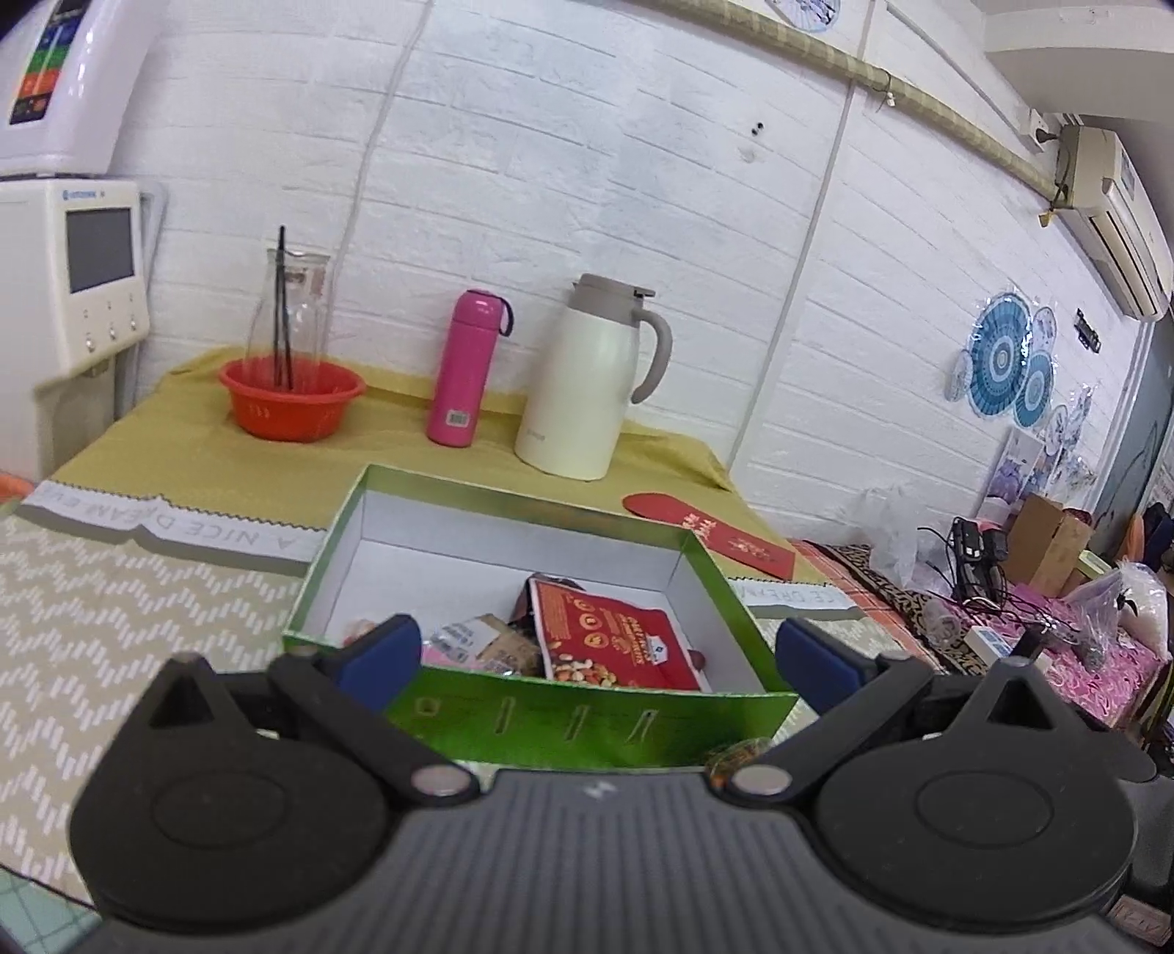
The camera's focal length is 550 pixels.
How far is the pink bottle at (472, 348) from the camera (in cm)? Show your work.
Real size ~ 20.1 cm
Opposite edges: (441, 444), (491, 293)
Size in the image = sqrt((491 - 441)**2 + (444 - 293)**2) = 159 px
Depth = focal length * real size / size in the image = 550 * 20.1 / 159 = 69.5 cm
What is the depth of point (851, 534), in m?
1.094
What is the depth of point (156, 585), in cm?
27.2
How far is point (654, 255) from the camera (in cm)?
73.7
